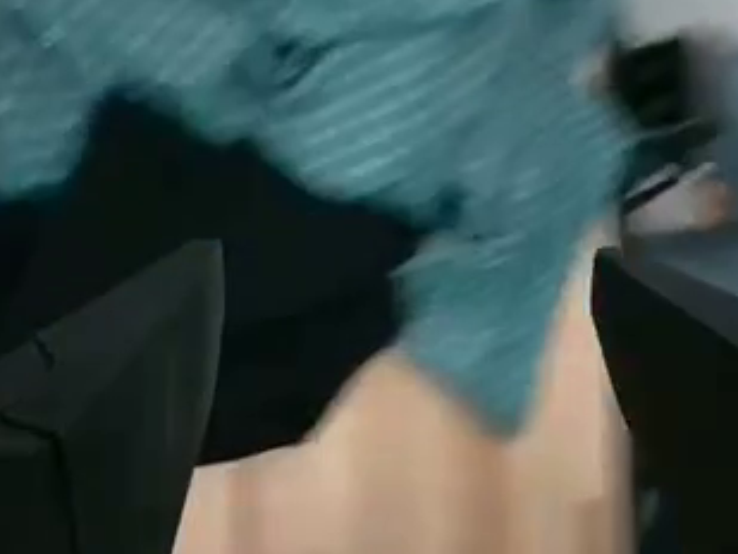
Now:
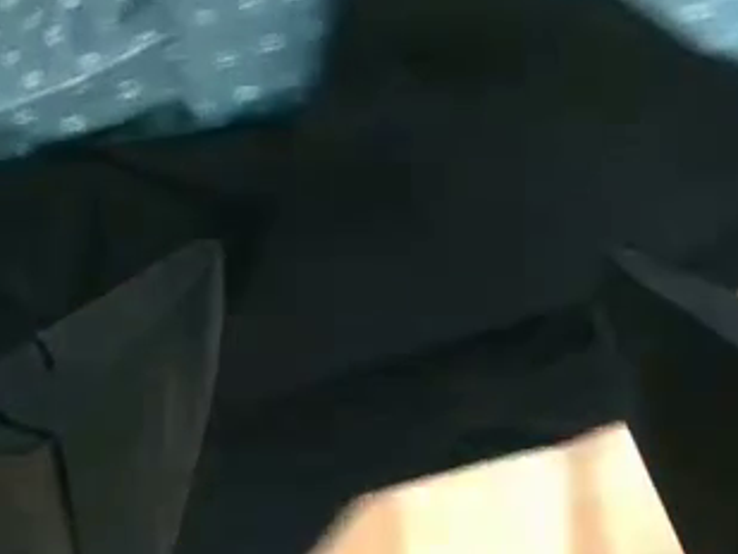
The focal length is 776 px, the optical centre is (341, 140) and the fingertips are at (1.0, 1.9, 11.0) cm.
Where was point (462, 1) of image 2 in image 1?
[161, 143]
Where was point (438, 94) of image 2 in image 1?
[143, 193]
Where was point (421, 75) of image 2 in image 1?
[134, 181]
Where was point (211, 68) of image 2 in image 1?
[10, 163]
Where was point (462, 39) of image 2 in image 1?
[159, 164]
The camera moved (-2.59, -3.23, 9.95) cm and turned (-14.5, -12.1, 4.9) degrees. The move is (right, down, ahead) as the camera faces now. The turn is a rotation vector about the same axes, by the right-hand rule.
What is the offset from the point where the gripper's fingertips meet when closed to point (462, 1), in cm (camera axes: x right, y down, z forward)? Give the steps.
In image 1: (161, 143)
Lens distortion: small
Corrected for the turn = (161, 143) rotated by (14.5, 12.1, -4.9) degrees = (318, -47)
Shift in x = 318 - 462 = -144 px
Pixels from centre = 318 - 341 = -23 px
Depth = (focal length * move right - pixels from centre * move ahead) / shift = (776 * (-2.59) - (-23) * 9.95) / (-144) = (-2009.84 - (-228.85)) / (-144) = -1780.99 / (-144) = 12.4 cm
Right of the camera = (x - centre x) * depth / focal length = (462 - 341) * 12.4 / 776 = 1.9 cm
Down from the camera = (y - centre y) * depth / focal length = (1 - 140) * 12.4 / 776 = -2.2 cm
Offset = (right, down, depth) - fingertips = (1.9, -2.2, 12.4) - (1.0, 1.9, 11.0) = (0.9, -4.1, 1.4) cm
Between the fingers? no
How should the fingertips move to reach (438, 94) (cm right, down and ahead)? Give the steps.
In image 1: (143, 193)
Lens distortion: small
Corrected for the turn = (143, 193) rotated by (14.5, 12.1, -4.9) degrees = (307, 5)
Shift in x = 307 - 438 = -131 px
Pixels from centre = 307 - 341 = -34 px
Depth = (focal length * move right - pixels from centre * move ahead) / shift = (776 * (-2.59) - (-34) * 9.95) / (-131) = (-2009.84 - (-338.3)) / (-131) = -1671.54 / (-131) = 12.8 cm
Right of the camera = (x - centre x) * depth / focal length = (438 - 341) * 12.8 / 776 = 1.6 cm
Down from the camera = (y - centre y) * depth / focal length = (94 - 140) * 12.8 / 776 = -0.8 cm
Offset = (right, down, depth) - fingertips = (1.6, -0.8, 12.8) - (1.0, 1.9, 11.0) = (0.6, -2.7, 1.8) cm
Between the fingers? no
